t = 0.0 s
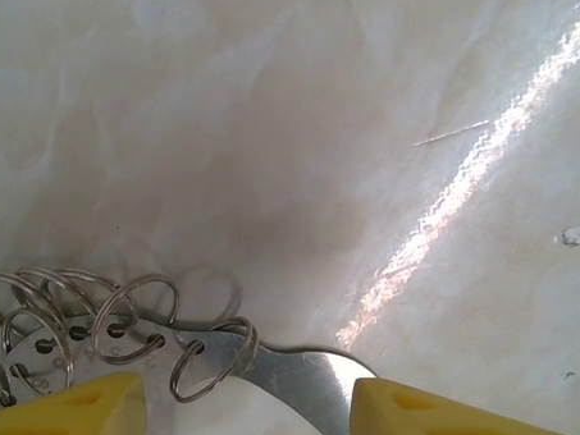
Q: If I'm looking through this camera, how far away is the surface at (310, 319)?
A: ~124 mm
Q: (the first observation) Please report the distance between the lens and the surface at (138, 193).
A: ~108 mm
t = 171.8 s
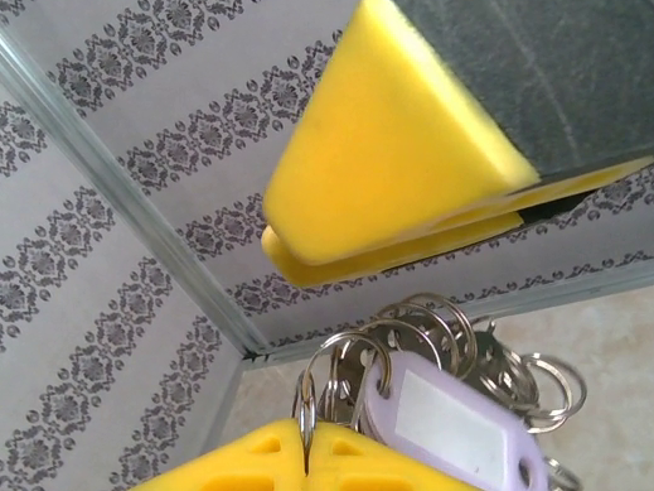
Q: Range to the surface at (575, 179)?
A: ~67 mm
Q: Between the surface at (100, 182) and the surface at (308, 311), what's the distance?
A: ~372 mm
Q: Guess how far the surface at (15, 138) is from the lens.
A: ~613 mm
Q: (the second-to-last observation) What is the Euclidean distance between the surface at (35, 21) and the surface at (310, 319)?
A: ~89 mm
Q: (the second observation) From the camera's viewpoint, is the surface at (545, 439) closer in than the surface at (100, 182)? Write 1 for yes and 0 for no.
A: 1
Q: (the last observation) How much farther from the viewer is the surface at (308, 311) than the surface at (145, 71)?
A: ~206 mm
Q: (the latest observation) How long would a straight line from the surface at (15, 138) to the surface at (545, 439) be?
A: ~698 mm
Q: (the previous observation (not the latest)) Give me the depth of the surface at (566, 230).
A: ~123 mm
